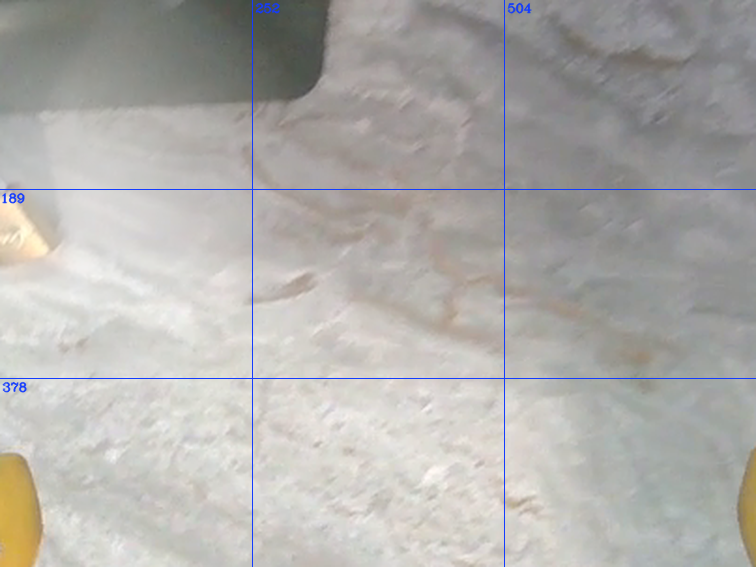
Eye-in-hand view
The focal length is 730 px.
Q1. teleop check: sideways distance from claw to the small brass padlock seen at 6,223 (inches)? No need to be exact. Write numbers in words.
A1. five inches left

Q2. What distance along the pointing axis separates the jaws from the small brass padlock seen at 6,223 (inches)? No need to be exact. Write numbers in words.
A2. six inches

